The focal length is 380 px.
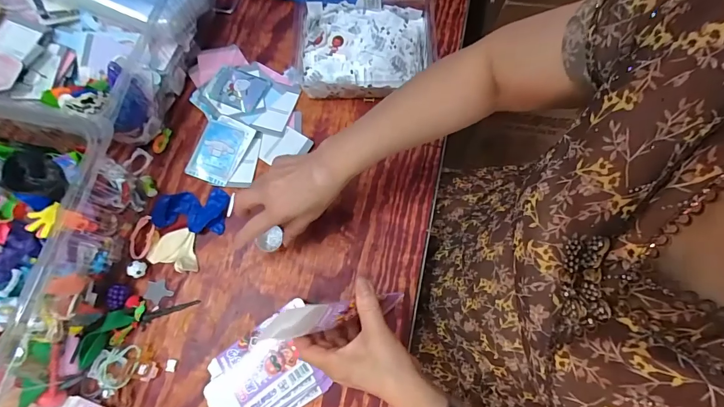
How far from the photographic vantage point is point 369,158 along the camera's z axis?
420 mm

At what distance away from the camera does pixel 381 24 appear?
1.869 feet

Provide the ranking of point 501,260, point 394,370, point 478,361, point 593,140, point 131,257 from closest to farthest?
point 593,140 < point 394,370 < point 501,260 < point 478,361 < point 131,257

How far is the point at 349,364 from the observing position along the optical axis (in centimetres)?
36.6

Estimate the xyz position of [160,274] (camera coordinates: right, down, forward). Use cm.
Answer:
(-27.0, 9.5, 51.3)

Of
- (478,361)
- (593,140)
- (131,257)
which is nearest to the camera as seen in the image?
(593,140)

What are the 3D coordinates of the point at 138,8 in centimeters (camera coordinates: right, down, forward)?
(-31.6, -27.7, 53.7)

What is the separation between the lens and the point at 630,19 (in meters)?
0.23

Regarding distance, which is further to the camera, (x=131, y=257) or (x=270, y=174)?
(x=131, y=257)

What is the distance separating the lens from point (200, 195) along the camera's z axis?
21.54 inches

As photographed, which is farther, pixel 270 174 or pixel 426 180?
pixel 426 180

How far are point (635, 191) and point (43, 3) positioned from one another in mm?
749

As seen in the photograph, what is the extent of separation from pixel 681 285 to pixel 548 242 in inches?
3.07

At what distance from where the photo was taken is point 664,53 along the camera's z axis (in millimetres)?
199

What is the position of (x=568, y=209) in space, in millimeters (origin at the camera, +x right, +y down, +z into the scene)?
(139, 4, 250)

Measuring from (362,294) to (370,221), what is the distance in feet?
0.52

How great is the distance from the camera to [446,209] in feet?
1.80

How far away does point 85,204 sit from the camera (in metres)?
0.44

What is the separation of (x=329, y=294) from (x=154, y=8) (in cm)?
46.6

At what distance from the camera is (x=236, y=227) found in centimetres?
52.5

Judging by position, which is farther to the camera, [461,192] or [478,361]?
[461,192]

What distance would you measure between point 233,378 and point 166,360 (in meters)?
0.10

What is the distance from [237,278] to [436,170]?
1.016ft
